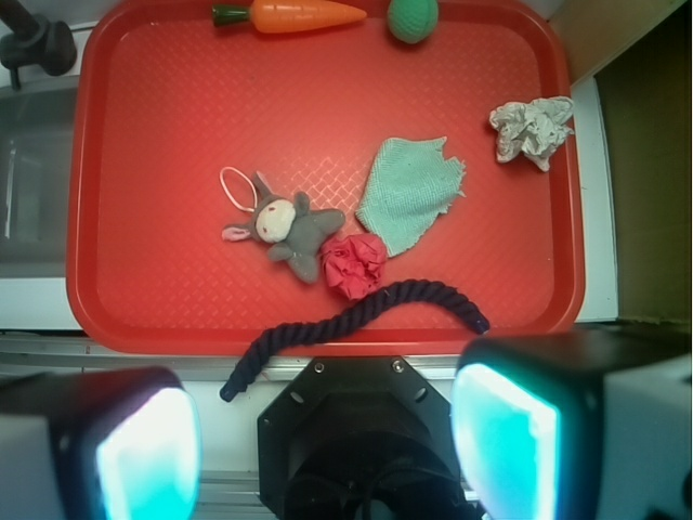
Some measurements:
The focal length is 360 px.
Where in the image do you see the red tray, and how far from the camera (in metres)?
(x=107, y=315), 0.28 m
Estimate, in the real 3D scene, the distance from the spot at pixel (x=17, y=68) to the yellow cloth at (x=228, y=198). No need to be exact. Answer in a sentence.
No yellow cloth in view, so I can't say.
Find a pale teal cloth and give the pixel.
(x=409, y=193)
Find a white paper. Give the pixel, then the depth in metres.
(x=532, y=127), 0.26 m
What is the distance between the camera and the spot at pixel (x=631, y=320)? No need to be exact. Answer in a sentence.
The depth is 0.29 m.
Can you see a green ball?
Yes
